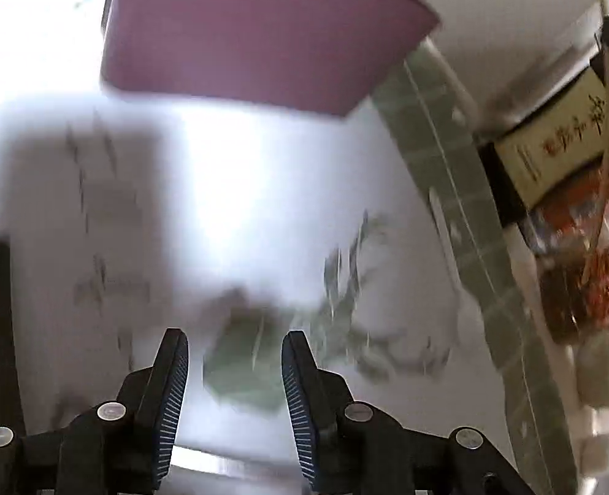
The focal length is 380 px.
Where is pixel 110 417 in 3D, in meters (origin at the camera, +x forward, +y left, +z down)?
(0.068, 0.041, 0.038)

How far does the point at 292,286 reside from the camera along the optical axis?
0.613ft

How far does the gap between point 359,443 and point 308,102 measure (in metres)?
0.210

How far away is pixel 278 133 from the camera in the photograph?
0.223m

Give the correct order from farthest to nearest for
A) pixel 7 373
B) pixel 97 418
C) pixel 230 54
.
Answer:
pixel 230 54
pixel 7 373
pixel 97 418

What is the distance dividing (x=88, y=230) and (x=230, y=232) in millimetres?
68

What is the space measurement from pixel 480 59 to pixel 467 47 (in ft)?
0.058

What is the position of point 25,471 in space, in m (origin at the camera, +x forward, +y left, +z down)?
(0.053, 0.056, 0.050)

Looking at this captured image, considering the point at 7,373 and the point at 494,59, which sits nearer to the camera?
the point at 7,373

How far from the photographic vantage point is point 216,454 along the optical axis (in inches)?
5.29

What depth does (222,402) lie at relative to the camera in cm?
14.5

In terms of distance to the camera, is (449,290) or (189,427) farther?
(449,290)

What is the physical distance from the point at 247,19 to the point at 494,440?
316 millimetres

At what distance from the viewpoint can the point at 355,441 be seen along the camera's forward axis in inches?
2.96

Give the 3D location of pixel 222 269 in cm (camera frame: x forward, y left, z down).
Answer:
(16.9, 3.7, 1.0)

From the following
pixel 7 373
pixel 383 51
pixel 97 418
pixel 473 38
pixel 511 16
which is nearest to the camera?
pixel 97 418

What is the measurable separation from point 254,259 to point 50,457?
0.133 m

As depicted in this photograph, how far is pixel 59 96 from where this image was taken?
149 mm

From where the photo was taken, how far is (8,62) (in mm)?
135

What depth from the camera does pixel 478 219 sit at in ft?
1.015

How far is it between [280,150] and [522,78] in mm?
241

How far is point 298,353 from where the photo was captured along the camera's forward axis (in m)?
0.104

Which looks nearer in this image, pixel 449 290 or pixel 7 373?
pixel 7 373
